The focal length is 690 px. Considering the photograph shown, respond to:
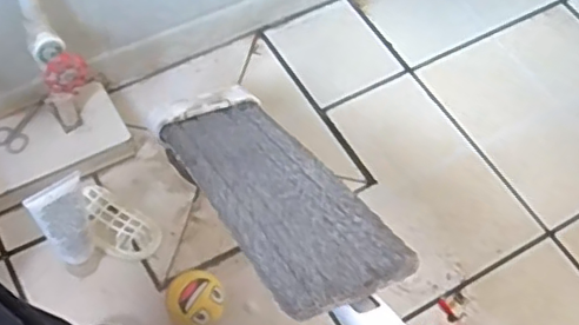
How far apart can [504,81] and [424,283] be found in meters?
0.34

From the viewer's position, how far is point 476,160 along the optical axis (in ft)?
3.04

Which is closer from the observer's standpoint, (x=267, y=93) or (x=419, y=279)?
(x=419, y=279)

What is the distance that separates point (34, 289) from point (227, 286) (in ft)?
0.74

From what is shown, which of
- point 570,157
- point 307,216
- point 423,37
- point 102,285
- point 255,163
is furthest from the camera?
point 423,37

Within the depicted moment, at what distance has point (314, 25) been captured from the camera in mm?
1044

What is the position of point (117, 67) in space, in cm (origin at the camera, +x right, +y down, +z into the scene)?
(-23.1, -12.7, 92.0)

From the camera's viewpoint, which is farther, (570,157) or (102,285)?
(570,157)

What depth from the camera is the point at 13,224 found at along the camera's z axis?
82.6cm

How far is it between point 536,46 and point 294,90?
378 mm

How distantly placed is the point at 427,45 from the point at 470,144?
0.599 ft

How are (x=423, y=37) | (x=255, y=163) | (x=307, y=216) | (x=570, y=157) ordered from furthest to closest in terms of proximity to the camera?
(x=423, y=37), (x=570, y=157), (x=255, y=163), (x=307, y=216)

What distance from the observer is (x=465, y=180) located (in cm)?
91.2

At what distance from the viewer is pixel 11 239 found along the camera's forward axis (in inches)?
32.34

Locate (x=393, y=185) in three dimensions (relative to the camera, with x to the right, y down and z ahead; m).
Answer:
(0.136, 0.030, 0.901)

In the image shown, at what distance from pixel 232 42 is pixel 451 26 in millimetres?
337

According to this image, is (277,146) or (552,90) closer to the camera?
(277,146)

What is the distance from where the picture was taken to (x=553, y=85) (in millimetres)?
1004

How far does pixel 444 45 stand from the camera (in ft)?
3.41

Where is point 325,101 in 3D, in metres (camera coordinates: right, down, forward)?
(0.050, -0.084, 0.962)

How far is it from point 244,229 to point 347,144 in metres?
0.40

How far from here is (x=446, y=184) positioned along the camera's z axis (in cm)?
90.8

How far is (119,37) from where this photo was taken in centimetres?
87.4
